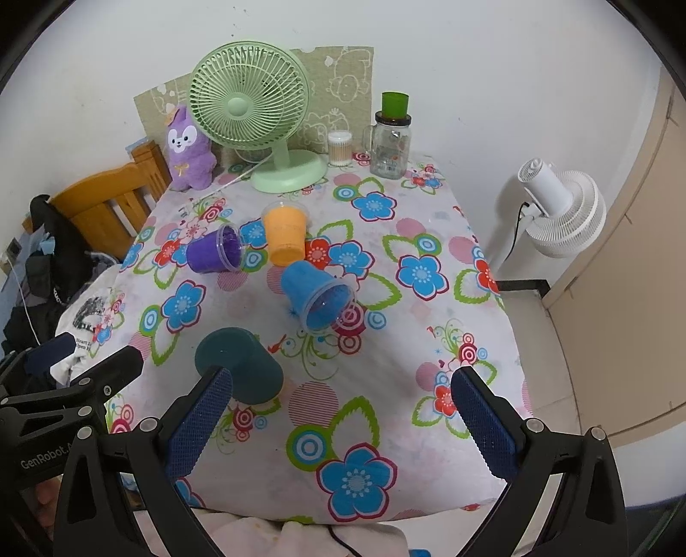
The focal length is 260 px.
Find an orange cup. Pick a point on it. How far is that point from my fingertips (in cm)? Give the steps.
Where the fingertips would meet: pixel (343, 365), depth ≈ 12.9 cm
Orange cup: pixel (285, 238), depth ≈ 36.3 cm
Forward = object depth - fingertip depth = 36.3 - 12.9 = 23.4 cm
Right of the fingertips ≈ -8.0 cm
Down from the fingertips ≈ -11.3 cm
Distance = √(forward² + right² + down²) = √(23.4² + (-8.0)² + (-11.3)²) = 27.2 cm
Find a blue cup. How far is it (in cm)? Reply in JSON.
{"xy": [317, 294], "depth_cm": 28.2}
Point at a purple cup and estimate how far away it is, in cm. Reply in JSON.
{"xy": [215, 251], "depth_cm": 34.4}
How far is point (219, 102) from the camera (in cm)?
30.4
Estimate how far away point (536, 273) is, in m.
1.110
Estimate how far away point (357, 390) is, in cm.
29.4
